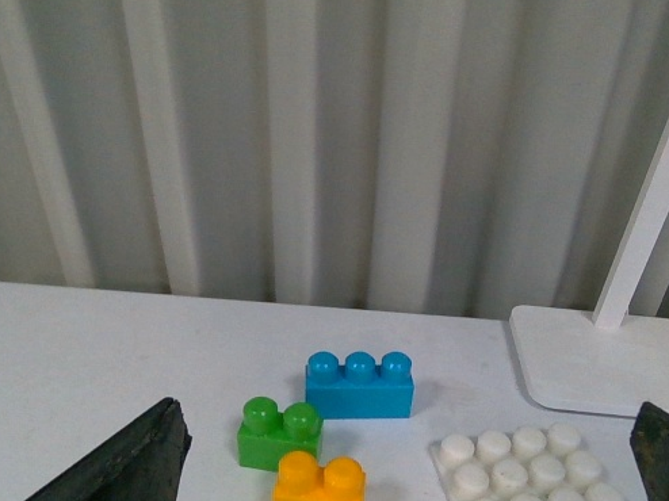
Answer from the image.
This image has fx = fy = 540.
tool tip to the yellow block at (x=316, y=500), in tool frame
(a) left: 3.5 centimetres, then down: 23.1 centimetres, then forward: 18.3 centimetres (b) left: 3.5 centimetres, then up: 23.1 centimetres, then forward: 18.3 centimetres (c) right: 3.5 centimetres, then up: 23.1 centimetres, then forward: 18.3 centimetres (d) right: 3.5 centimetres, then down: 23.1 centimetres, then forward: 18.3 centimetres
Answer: a
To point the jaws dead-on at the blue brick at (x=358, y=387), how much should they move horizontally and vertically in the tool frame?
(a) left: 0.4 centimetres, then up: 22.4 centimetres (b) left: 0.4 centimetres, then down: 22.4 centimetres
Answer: b
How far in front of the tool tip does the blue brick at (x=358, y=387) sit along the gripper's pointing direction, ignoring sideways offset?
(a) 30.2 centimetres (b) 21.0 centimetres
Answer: a
